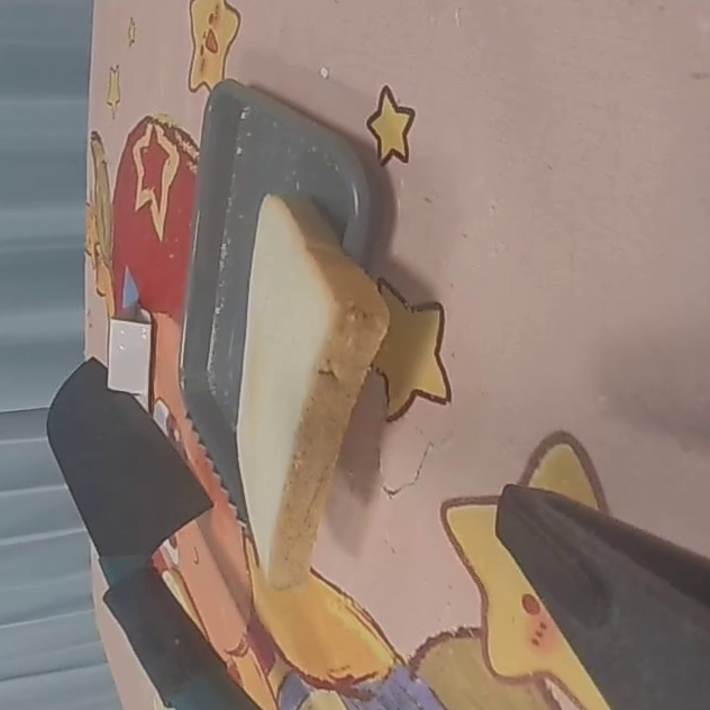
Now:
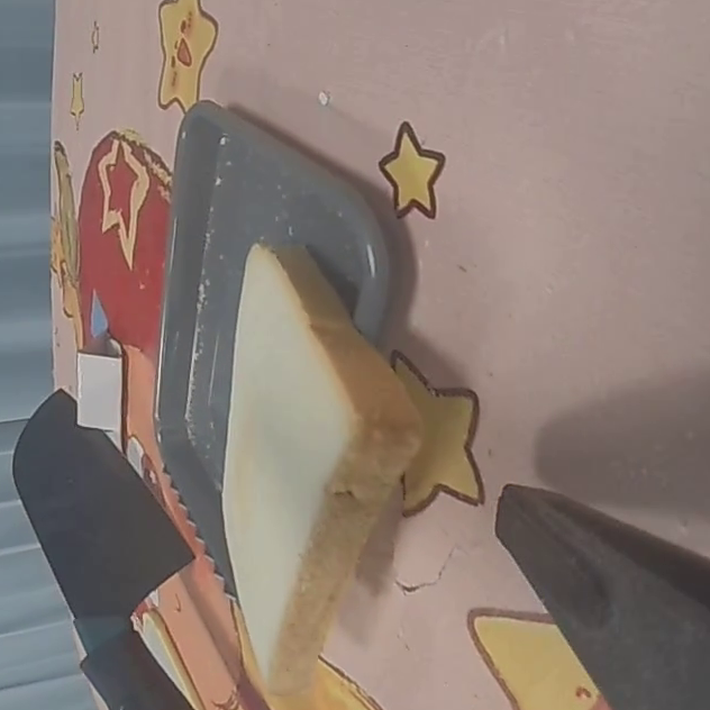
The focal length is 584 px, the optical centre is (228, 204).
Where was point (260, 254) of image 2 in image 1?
[269, 201]
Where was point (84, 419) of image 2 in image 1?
[114, 383]
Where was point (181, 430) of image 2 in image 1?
[203, 379]
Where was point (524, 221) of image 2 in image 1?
[473, 158]
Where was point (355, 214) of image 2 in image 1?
[347, 164]
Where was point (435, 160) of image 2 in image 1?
[407, 114]
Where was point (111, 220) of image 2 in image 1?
[144, 198]
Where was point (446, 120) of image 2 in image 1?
[416, 82]
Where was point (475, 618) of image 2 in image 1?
[447, 509]
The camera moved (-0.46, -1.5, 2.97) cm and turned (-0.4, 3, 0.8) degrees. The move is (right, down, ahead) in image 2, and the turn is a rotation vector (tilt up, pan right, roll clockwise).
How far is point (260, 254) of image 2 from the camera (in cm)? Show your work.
Match in image 1: (269, 201)
Lens distortion: small
Corrected for the turn = (269, 201) rotated by (0.4, -3, -0.8) degrees = (238, 197)
Disparity in y = 197 − 254 = -57 px
Pixels from centre = 197 − 204 = -7 px
Depth = (focal length × move down − pixels from centre × move ahead) / disparity = (584 × (-1.5) − (-7) × 2.97) / (-57) = (-876 − (-20.79)) / (-57) = -855.21 / (-57) = 15.0 cm
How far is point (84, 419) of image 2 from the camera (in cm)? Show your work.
Match in image 1: (114, 383)
Lens distortion: too large to triangulate
Estimated depth ≈ 33.3 cm
